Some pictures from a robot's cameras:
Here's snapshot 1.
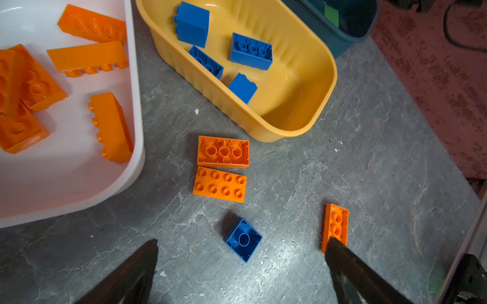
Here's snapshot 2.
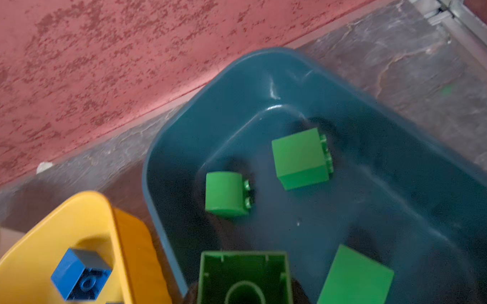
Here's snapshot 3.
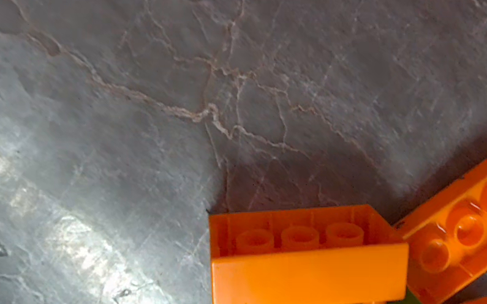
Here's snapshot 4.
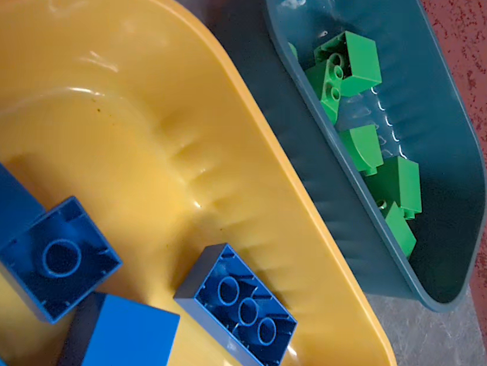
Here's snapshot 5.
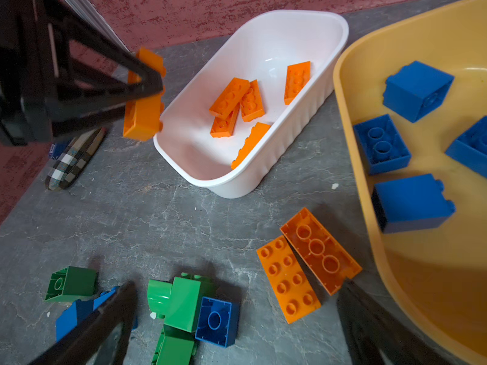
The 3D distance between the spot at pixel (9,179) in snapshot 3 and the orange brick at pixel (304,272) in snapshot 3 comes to 4 in.
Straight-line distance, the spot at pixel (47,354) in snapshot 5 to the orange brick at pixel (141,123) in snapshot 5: 5 in.
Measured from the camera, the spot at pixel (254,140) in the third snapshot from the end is 6 in away.
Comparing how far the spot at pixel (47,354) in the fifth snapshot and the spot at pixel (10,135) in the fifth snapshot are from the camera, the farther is the spot at pixel (10,135) in the fifth snapshot.
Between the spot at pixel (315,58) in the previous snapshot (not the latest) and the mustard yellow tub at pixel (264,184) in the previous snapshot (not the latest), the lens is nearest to the mustard yellow tub at pixel (264,184) in the previous snapshot (not the latest).
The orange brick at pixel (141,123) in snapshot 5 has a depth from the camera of 6 in.
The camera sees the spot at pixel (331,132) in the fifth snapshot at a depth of 10 in.
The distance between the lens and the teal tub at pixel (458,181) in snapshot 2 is 5 in.
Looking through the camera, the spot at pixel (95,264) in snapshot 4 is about 6 in away.
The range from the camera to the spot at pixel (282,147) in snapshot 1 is 10 in.
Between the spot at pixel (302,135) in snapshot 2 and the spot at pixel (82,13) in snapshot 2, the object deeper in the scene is the spot at pixel (82,13) in snapshot 2.
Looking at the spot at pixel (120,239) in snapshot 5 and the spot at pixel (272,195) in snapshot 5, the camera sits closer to the spot at pixel (272,195) in snapshot 5.
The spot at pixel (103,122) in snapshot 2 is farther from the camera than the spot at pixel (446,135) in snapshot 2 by 7 in.
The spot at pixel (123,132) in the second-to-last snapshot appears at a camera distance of 8 in.
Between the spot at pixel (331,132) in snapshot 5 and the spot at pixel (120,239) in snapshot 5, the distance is 13 in.
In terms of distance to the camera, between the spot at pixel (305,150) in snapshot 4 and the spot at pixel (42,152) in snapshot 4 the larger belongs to the spot at pixel (305,150) in snapshot 4.
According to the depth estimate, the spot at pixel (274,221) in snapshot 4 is 8 in from the camera.
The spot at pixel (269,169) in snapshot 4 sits 7 in from the camera.
